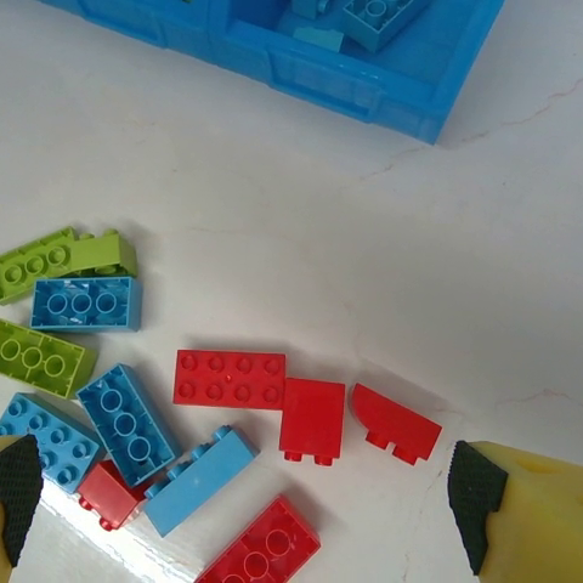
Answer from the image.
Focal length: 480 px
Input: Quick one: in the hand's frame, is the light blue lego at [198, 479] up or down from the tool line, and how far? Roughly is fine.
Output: Move 13 cm down.
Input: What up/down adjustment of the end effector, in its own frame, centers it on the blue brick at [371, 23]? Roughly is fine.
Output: Move the gripper 9 cm up.
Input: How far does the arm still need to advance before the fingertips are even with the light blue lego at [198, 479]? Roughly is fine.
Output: Close to 11 cm.
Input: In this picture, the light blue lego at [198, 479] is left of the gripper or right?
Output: I'm going with left.
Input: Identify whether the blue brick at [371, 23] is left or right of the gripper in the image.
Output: right
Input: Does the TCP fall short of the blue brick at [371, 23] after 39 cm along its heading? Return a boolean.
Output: False
